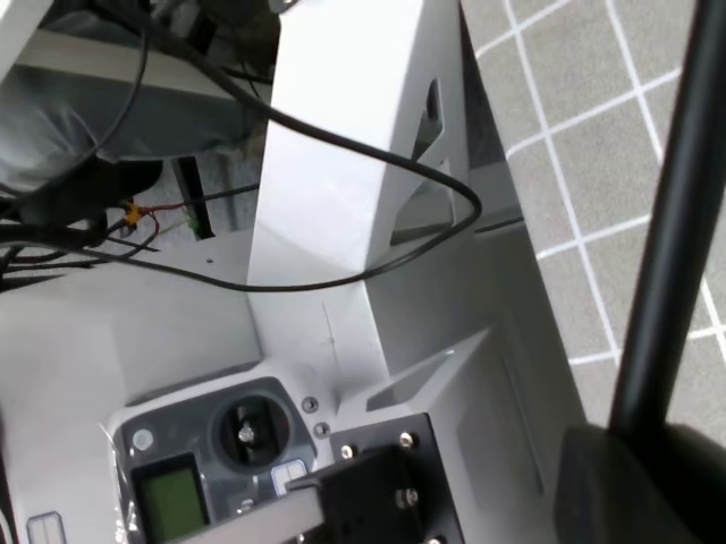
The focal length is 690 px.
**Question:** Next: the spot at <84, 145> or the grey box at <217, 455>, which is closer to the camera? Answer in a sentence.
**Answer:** Depth-wise, of the spot at <84, 145> and the grey box at <217, 455>, the nearer is the grey box at <217, 455>.

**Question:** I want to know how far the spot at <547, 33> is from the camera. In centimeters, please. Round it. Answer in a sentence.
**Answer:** Looking through the camera, the spot at <547, 33> is about 23 centimeters away.

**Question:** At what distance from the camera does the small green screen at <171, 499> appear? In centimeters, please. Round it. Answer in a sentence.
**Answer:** The range from the camera to the small green screen at <171, 499> is 33 centimeters.

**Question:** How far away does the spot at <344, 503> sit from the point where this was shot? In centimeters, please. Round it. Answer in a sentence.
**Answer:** In camera coordinates, the spot at <344, 503> has a depth of 25 centimeters.

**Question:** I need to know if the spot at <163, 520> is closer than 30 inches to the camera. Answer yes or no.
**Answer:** yes

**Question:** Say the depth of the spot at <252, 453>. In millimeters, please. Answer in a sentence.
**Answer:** The spot at <252, 453> lies at roughly 337 millimeters from the camera.

